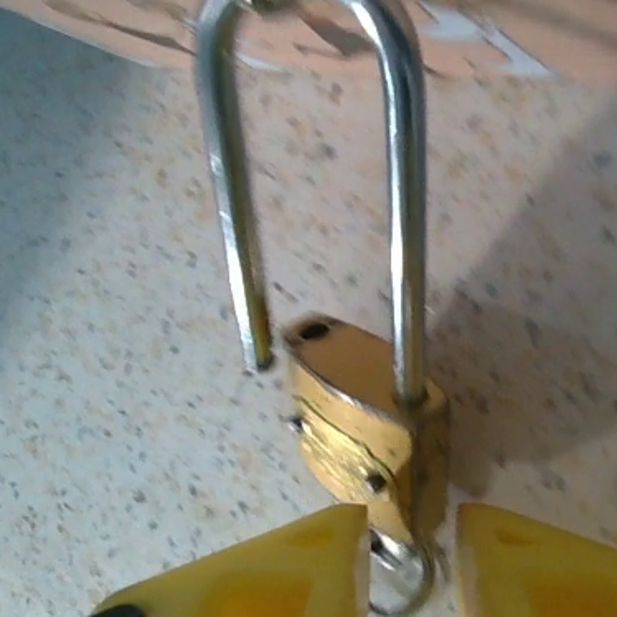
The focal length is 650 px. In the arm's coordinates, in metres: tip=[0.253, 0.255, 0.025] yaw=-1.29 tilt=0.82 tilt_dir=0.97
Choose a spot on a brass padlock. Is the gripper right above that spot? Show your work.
Brass padlock: pixel (373, 418)
Where the gripper would land: (419, 534)
Gap right in the picture ≈ -0.001 m
Gap up in the picture ≈ 0.017 m
Picture right, in the arm's axes = (cos(yaw), sin(yaw)) = (cos(-1.29), sin(-1.29)) = (0.277, -0.961)
Picture up, in the arm's axes = (-sin(yaw), cos(yaw)) = (0.961, 0.277)
Move = gap right · picture right + gap up · picture up = -0.001 · (0.277, -0.961) + 0.017 · (0.961, 0.277) = (0.016, 0.006) m
Goal = tip + move = (0.253, 0.255) + (0.016, 0.006) = (0.269, 0.261) m
Distance to move = √(0.016² + 0.006²) = 0.017 m
Lined up (within 0.02 m)? 0.017 < 0.02, so yes
